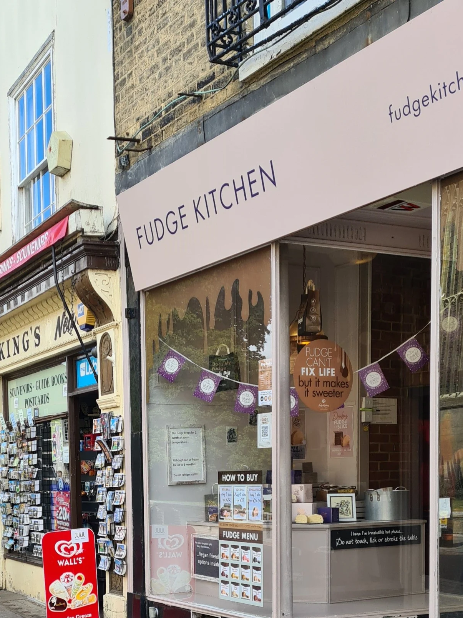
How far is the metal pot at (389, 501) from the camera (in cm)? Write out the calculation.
Edges: (364, 503), (408, 503)
True size ≈ 35.9 cm
Size in the image = 408 - 364 = 44 px
Focal length ≈ 830 px
Distance from the camera = focal length · true size / size in the image = 830 · 35.9 / 44 = 677.2 cm
